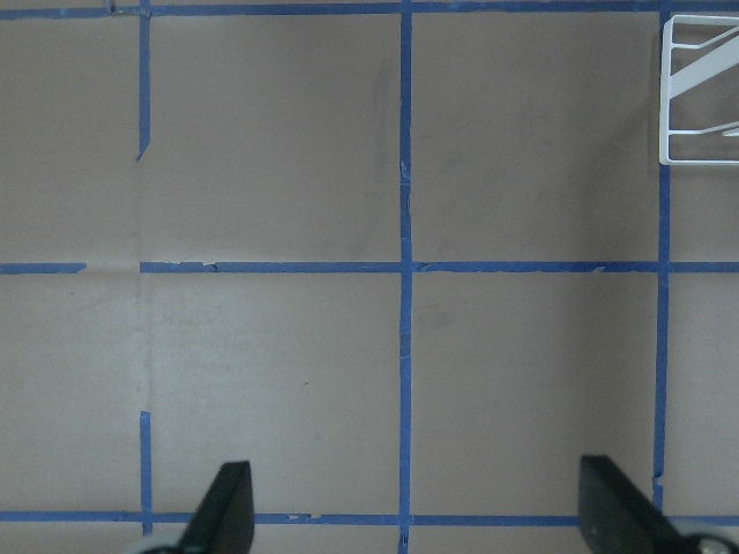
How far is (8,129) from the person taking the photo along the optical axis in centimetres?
49.9

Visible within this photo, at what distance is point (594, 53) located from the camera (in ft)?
1.606

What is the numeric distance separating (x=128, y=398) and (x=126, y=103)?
0.278 m

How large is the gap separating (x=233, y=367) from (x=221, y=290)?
7.4cm

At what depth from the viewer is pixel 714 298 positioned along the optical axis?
0.495m

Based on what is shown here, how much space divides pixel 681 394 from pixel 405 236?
0.298 m

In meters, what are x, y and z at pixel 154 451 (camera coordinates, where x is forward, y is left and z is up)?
(0.507, 0.211, -0.170)

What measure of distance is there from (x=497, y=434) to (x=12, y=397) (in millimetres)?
463

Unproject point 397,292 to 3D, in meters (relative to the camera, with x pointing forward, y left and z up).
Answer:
(0.499, -0.020, -0.018)

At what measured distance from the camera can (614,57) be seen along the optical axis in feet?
1.605

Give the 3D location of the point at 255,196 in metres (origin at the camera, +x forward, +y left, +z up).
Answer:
(0.498, 0.112, 0.072)

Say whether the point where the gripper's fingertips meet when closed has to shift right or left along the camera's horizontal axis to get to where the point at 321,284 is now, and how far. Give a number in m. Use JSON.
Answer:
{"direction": "left", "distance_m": 0.062}

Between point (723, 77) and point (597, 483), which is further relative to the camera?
point (723, 77)

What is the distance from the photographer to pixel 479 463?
50.3 centimetres

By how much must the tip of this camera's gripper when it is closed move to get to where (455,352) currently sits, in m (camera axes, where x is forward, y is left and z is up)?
(0.341, -0.064, -0.014)

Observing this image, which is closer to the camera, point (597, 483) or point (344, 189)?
point (597, 483)

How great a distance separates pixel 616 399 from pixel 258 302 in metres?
0.348

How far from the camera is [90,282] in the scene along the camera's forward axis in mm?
503

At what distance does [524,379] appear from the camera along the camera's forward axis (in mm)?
500

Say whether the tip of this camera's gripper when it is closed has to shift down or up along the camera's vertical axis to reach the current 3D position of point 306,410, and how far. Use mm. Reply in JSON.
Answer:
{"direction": "down", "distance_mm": 69}

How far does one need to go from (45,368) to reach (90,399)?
0.052 m

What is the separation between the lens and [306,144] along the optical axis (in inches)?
19.52

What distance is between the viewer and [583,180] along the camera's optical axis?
49.3 cm

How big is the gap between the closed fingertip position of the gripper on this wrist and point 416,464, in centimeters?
36.6
